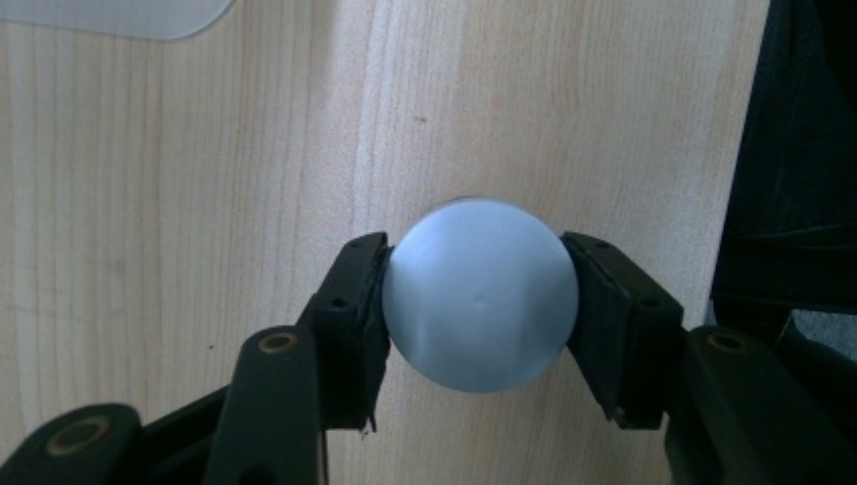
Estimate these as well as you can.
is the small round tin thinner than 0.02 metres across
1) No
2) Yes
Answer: 1)
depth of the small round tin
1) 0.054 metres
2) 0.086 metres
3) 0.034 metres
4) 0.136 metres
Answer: 2)
